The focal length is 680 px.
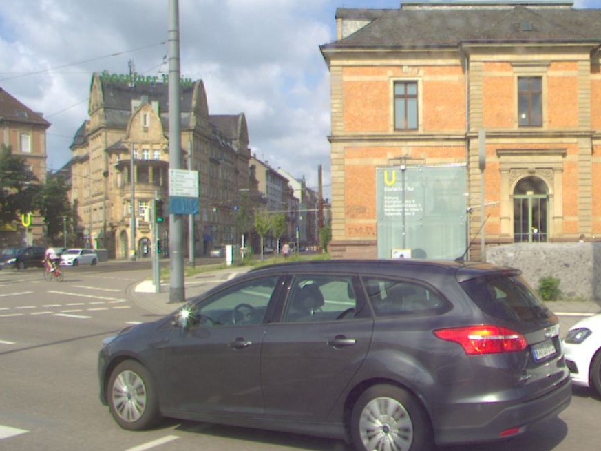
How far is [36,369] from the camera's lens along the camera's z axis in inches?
391

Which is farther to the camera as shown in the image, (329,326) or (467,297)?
(329,326)

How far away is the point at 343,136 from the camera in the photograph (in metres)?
34.7

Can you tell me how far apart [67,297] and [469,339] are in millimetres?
20991

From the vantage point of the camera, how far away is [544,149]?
32.4m

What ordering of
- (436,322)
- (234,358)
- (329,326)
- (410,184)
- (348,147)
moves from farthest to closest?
(348,147) > (410,184) > (234,358) > (329,326) > (436,322)

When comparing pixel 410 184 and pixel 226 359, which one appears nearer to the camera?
pixel 226 359

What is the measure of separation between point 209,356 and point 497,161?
29.2 meters

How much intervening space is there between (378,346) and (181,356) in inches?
76.4

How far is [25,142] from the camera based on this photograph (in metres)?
86.3

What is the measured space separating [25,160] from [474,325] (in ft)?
289

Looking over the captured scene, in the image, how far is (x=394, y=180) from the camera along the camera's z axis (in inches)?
1001

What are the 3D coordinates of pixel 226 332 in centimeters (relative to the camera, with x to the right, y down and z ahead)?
(-58, 83, 558)

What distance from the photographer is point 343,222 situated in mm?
34603

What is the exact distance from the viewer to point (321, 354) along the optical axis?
5079 millimetres

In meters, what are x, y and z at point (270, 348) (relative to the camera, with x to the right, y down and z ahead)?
(-0.22, 0.92, 5.34)

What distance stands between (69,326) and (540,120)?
2492 centimetres

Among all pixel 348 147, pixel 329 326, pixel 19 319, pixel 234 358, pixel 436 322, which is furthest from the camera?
pixel 348 147

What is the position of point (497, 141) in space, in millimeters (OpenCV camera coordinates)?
(9803, -4038, 32731)

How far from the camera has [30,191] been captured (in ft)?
255

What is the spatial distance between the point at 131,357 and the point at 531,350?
350 centimetres

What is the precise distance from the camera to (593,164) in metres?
32.8

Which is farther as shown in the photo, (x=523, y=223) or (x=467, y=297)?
(x=523, y=223)
